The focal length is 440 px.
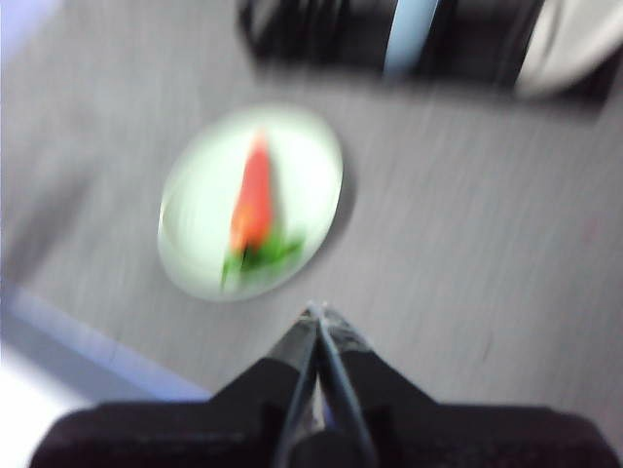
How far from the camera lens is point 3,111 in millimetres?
712

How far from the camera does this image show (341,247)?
439 mm

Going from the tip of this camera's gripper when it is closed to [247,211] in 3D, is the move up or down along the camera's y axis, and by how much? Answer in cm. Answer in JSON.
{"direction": "up", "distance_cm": 4.8}

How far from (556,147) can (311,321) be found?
40.9cm

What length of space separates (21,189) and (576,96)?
0.68 m

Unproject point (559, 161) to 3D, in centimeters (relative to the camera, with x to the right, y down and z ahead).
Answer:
(23.2, -6.9, 42.6)

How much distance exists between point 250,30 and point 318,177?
221 millimetres

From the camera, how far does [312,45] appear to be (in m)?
0.55

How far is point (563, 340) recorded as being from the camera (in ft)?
1.14

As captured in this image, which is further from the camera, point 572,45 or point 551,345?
point 572,45

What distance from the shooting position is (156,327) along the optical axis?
0.44m

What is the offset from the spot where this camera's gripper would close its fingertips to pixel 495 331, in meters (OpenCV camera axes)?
(0.145, 0.056, 0.228)

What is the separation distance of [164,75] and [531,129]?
0.51 m

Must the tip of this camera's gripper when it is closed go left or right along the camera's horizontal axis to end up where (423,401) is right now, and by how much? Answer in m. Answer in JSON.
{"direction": "right", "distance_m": 0.019}

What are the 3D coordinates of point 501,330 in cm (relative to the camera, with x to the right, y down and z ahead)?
(15.0, 8.0, 36.2)

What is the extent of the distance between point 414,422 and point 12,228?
0.65m

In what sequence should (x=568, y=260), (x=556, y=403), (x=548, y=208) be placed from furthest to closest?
(x=548, y=208) → (x=568, y=260) → (x=556, y=403)

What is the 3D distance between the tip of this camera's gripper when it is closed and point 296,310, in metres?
0.29

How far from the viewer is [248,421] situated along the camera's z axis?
0.06 m

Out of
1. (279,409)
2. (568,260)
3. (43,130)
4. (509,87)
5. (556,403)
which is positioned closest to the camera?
(279,409)

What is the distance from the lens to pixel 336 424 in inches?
3.88

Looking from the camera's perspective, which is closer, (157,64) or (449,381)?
(449,381)

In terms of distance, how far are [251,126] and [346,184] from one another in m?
0.16

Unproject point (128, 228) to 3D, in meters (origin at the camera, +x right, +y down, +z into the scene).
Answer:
(-0.225, -0.005, 0.518)

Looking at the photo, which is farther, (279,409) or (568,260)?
(568,260)

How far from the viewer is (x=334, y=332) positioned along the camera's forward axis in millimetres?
111

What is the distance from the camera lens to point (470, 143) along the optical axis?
46.1 centimetres
